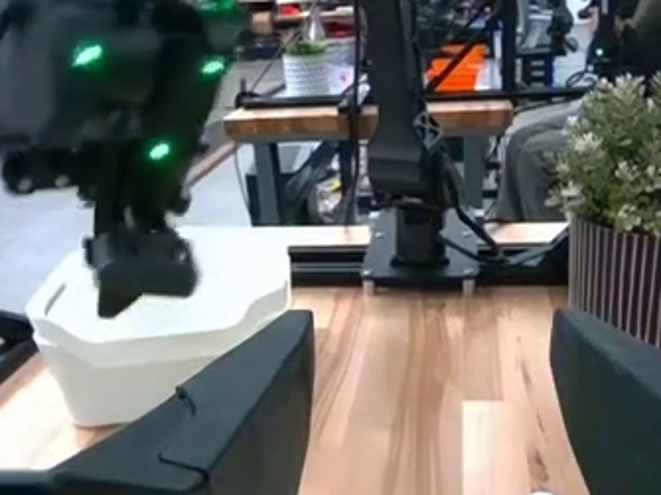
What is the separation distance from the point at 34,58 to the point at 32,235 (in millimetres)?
3287

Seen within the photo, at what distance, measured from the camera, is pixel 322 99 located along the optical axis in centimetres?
182.6

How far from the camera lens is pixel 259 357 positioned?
0.279 feet

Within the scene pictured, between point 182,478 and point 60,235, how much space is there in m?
3.46

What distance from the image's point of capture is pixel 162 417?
0.07 metres

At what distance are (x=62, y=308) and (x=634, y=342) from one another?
1.629 feet

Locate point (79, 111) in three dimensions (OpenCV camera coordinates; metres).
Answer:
(-0.115, -0.063, 0.302)

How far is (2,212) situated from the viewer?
3702mm

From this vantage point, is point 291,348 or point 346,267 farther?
point 346,267

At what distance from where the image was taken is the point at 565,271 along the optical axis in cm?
67.5

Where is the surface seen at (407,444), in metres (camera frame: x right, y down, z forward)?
(0.058, 0.147, 0.476)

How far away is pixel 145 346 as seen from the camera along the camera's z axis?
0.49 m

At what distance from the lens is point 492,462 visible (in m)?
0.45

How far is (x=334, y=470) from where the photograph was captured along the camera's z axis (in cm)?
45.9

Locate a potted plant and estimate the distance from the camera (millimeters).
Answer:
(656, 206), 470 millimeters

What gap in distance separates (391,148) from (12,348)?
1.343 ft

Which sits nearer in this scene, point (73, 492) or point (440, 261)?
point (73, 492)

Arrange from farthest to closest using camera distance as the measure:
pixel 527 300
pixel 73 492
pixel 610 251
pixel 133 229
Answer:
pixel 527 300
pixel 610 251
pixel 133 229
pixel 73 492
